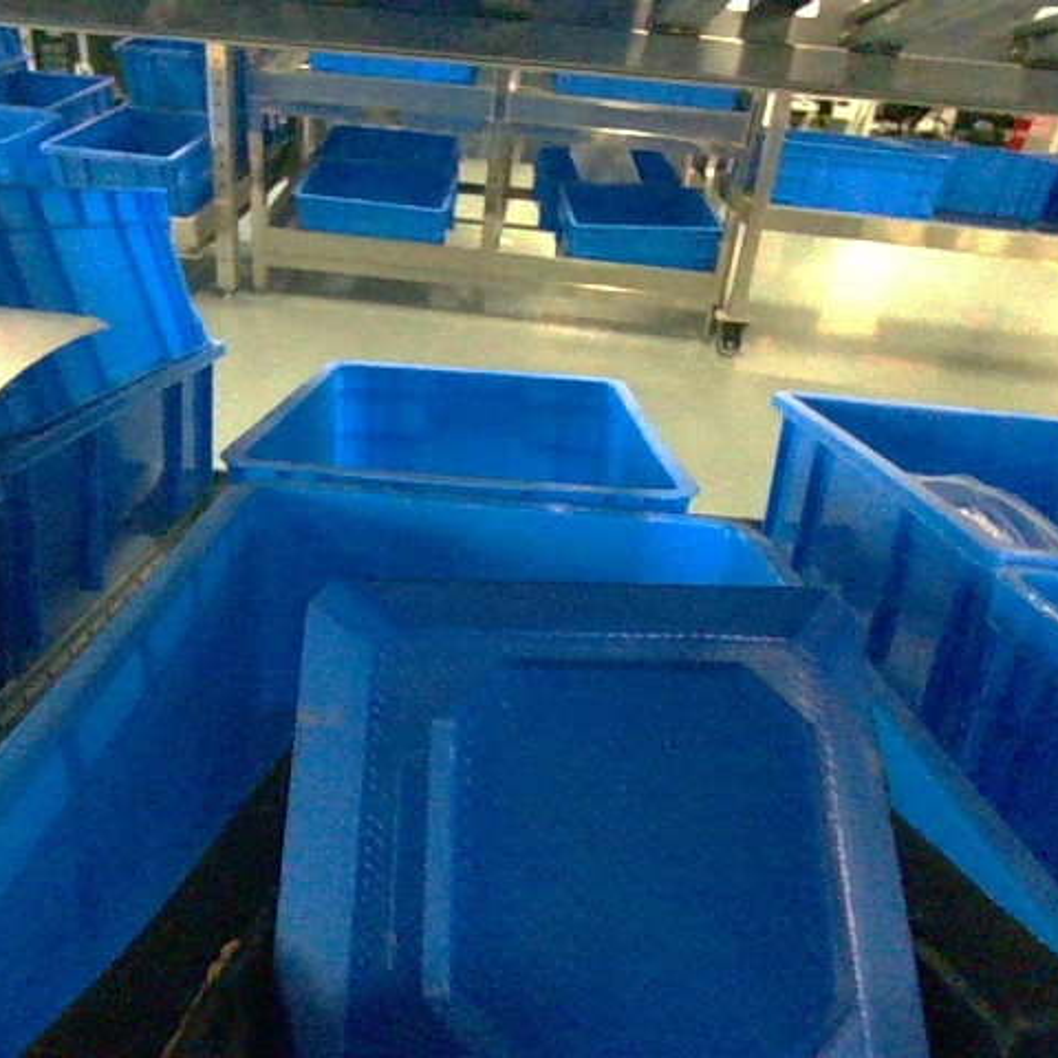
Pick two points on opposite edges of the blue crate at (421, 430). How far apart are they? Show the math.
Actual size ~ 31.8 cm
Endpoints: (263, 419), (665, 447)
Apparent size = sqrt((665 - 263)**2 + (447 - 419)**2) = 403 px
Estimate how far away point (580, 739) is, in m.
0.066
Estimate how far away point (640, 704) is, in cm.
6.7
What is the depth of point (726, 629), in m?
0.069
